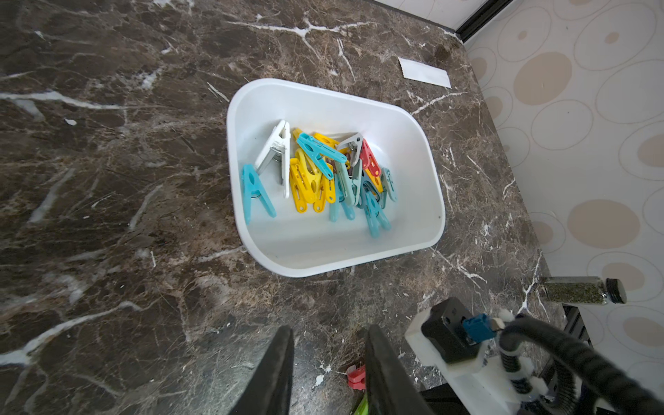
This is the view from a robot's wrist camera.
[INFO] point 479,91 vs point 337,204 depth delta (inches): 12.1
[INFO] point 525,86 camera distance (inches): 22.7
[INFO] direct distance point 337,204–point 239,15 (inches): 9.7
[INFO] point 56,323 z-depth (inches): 6.1
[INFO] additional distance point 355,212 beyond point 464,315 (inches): 4.8
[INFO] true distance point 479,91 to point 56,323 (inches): 30.8
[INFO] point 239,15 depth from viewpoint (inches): 11.1
